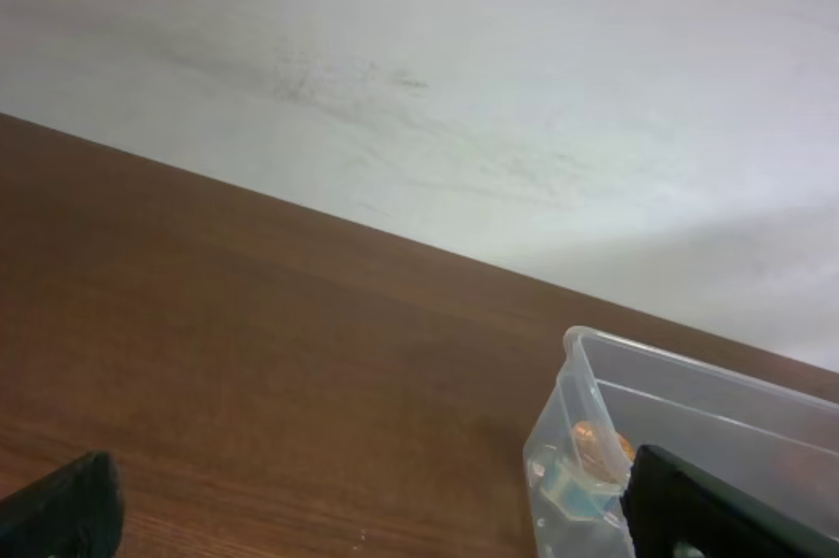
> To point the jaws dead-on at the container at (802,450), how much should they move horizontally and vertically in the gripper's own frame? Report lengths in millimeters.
The gripper should go 288mm right and 181mm down.
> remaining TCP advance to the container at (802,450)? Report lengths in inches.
Around 7.8in to go.
